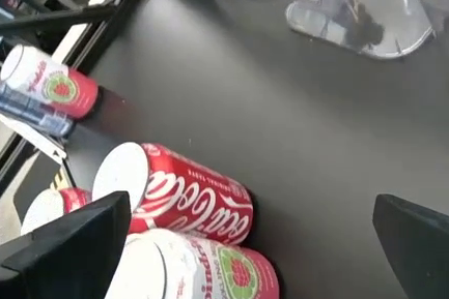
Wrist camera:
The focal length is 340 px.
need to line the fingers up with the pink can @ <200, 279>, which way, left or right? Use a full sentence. Measured against the claw, the pink can @ <200, 279> lies left.
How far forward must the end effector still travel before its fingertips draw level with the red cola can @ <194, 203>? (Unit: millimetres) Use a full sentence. The forward offset of the red cola can @ <194, 203> from the gripper's fingertips along the gripper's pointing direction is 104 mm.
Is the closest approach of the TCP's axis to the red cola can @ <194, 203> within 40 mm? No.
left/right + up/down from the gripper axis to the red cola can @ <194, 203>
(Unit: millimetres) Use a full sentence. To line the gripper up with the red cola can @ <194, 203> in its own frame, it should move 29 mm left and 62 mm down.
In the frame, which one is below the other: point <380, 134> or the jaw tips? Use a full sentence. The jaw tips appear below point <380, 134> in the frame.
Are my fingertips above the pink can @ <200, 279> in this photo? Yes.
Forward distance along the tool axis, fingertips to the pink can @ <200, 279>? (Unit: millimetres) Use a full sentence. Looking down the gripper's axis, the fingertips are behind the pink can @ <200, 279> by 49 mm.
